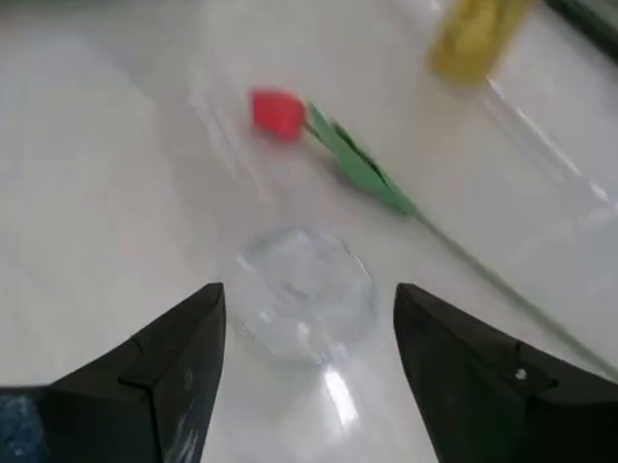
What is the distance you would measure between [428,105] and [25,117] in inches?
13.36

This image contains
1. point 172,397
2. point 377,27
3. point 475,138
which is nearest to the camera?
point 172,397

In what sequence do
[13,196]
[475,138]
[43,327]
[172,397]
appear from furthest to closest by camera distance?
[475,138] → [13,196] → [43,327] → [172,397]

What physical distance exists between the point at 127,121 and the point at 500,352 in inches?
13.06

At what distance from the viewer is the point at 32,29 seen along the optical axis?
0.369m

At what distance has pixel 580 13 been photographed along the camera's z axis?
0.481 metres

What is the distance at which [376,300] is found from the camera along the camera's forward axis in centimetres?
28.7

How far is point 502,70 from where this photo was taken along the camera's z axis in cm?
43.6

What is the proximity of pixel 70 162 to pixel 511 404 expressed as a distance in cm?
32.5

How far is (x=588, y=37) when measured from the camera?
1.563ft

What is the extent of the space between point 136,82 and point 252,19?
0.458ft

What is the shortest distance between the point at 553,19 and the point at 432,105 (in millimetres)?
224

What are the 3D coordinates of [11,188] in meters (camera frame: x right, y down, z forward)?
(-0.212, -0.031, 0.285)

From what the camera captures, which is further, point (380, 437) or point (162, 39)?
point (162, 39)

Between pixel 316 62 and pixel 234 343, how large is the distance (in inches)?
10.72

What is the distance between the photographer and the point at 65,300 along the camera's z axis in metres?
0.252

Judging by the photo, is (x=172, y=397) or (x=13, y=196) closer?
(x=172, y=397)

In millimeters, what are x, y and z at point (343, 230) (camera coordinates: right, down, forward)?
(24, 0, 310)

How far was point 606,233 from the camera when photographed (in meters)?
0.347

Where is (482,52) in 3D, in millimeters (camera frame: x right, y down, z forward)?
(155, -161, 399)

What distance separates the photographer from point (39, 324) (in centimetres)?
24.2

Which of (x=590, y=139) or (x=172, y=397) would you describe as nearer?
(x=172, y=397)

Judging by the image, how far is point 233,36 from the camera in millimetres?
404
